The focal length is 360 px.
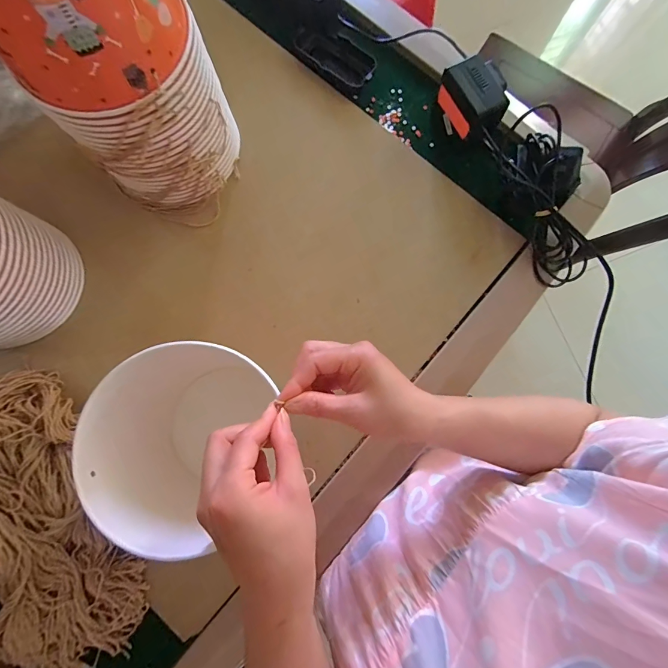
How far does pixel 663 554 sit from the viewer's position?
8.05 inches

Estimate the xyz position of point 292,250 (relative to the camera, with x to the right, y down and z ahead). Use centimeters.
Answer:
(-5.0, -10.1, 42.8)

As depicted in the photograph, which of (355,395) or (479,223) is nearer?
(355,395)

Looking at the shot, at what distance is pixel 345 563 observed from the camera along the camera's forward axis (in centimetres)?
36.9

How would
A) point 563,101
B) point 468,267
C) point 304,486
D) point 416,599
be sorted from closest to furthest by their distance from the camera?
point 304,486
point 416,599
point 468,267
point 563,101

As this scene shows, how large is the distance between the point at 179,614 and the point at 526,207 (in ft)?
1.969

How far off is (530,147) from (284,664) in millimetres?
512

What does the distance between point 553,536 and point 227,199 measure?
463mm

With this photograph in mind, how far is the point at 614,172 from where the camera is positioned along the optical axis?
767mm

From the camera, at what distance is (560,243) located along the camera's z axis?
416 mm

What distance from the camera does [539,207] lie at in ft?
1.331

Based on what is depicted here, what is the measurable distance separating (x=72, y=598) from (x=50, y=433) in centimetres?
16.3

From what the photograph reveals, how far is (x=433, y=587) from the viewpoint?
0.292 metres

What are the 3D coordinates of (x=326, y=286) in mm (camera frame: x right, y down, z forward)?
(-9, -58, 427)

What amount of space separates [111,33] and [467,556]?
47.2 centimetres

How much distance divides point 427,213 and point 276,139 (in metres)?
0.213

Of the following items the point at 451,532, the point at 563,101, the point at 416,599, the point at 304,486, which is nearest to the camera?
the point at 304,486

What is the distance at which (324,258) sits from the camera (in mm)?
431

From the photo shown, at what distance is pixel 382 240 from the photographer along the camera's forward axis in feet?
1.431

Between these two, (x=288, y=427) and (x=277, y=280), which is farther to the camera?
(x=277, y=280)

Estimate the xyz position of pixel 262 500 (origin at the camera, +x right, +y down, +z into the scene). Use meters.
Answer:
(-0.043, 0.101, 0.220)

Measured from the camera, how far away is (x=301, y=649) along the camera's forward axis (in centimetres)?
23.6

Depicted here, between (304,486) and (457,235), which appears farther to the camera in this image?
(457,235)
